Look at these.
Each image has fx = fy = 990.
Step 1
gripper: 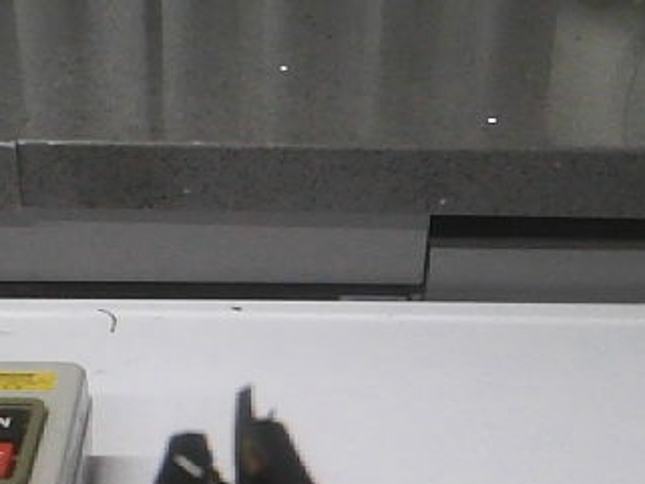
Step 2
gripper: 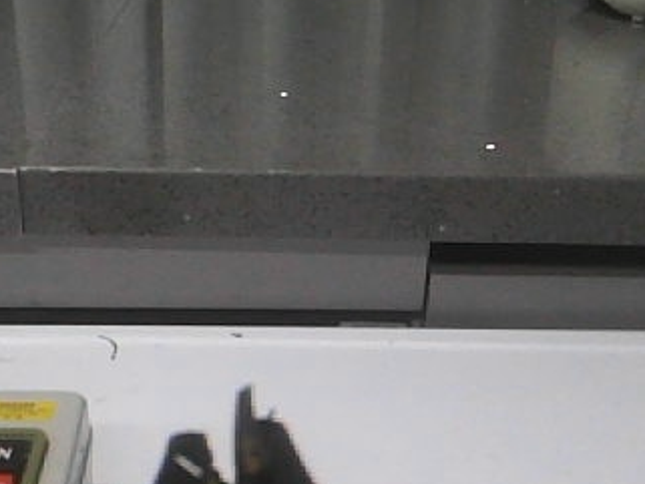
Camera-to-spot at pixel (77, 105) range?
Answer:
The estimated depth of the spot at pixel (77, 105) from the camera is 626 millimeters.
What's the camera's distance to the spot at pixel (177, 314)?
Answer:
The range from the camera to the spot at pixel (177, 314) is 563 millimeters.
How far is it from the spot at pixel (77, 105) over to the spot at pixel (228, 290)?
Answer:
As the crow flies, the spot at pixel (77, 105) to the spot at pixel (228, 290) is 170 millimeters.
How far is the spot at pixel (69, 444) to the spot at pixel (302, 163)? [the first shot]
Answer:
A string stretched from the spot at pixel (69, 444) to the spot at pixel (302, 163) would measure 221 millimeters.
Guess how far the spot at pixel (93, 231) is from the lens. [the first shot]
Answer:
The range from the camera to the spot at pixel (93, 231) is 537 millimeters.
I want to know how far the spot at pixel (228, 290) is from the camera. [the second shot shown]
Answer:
The depth of the spot at pixel (228, 290) is 559 millimeters.
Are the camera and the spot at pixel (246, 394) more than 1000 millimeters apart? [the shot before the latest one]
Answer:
No
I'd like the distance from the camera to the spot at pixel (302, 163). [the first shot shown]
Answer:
The camera is separated from the spot at pixel (302, 163) by 521 millimeters.
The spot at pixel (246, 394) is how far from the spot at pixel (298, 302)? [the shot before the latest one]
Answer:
The distance separating the spot at pixel (298, 302) and the spot at pixel (246, 394) is roughly 102 millimeters.
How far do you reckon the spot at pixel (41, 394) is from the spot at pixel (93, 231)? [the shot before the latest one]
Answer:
The actual distance between the spot at pixel (41, 394) and the spot at pixel (93, 231) is close to 181 millimeters.
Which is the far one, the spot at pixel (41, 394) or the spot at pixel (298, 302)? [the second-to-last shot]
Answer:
Ranking the spot at pixel (41, 394) and the spot at pixel (298, 302) by depth, the farther comes out as the spot at pixel (298, 302).
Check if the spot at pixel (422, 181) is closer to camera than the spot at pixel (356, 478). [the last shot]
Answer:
No
